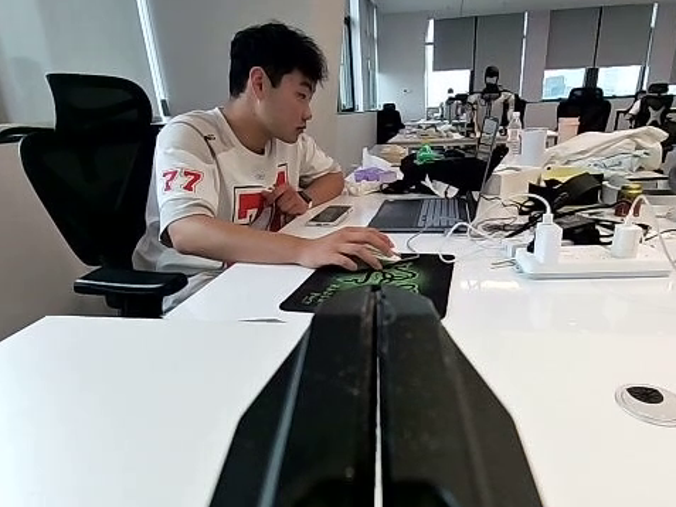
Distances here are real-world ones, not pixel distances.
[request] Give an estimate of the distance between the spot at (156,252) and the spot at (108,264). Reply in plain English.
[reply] The real-world distance between the spot at (156,252) and the spot at (108,264) is approximately 14.9cm.
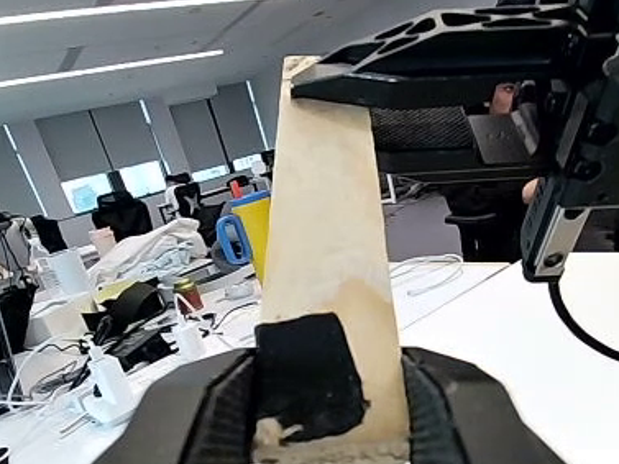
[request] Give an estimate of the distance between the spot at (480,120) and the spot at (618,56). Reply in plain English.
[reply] The real-world distance between the spot at (480,120) and the spot at (618,56) is approximately 4.4cm.
